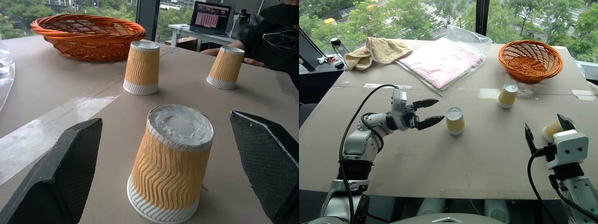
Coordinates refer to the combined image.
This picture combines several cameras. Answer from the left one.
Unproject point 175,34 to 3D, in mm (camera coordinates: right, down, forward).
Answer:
(192, -595, 1391)

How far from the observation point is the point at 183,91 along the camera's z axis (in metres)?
0.366

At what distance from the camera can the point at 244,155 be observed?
0.091 meters

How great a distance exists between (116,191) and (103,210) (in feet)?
0.064

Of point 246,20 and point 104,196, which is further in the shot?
point 246,20

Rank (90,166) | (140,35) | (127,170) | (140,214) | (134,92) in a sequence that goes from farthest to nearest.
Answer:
(140,35), (134,92), (127,170), (140,214), (90,166)

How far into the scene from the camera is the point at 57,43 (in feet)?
1.298

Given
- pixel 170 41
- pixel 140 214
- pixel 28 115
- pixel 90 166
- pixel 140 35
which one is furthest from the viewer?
pixel 170 41

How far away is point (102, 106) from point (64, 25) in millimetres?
362

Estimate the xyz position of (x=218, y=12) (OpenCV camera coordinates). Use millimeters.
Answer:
(502, -736, 1327)

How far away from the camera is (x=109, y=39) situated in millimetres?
386

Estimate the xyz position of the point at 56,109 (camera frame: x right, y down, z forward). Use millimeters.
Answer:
(-134, -4, 264)

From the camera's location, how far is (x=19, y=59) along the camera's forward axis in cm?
40.4

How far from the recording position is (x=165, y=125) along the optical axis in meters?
0.140

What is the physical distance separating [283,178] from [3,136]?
26.0 cm

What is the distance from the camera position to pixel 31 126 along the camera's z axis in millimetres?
229

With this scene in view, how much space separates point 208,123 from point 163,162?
49 mm

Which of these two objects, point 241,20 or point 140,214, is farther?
point 241,20

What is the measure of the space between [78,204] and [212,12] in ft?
5.108

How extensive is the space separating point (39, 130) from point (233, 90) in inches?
15.00

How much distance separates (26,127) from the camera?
0.227 meters

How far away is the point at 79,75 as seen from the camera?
1.190ft

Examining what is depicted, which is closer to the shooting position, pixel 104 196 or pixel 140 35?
pixel 104 196
